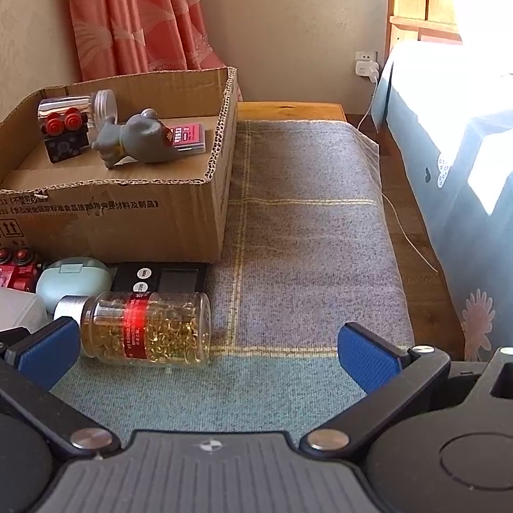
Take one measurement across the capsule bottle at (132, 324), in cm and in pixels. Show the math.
Actual span ≈ 4.2 cm
Opposite edges: (132, 293), (132, 364)
Span in pixels = 364 − 293 = 71 px
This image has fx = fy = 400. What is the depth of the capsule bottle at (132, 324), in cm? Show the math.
Depth = focal length × actual span / span in pixels = 400 × 4.2 / 71 = 23.7 cm
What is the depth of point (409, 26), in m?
1.076
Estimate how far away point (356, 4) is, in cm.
123.8
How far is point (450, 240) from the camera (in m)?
0.763
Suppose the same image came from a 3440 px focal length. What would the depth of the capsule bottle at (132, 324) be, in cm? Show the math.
Depth = focal length × actual span / span in pixels = 3440 × 4.2 / 71 = 203.5 cm
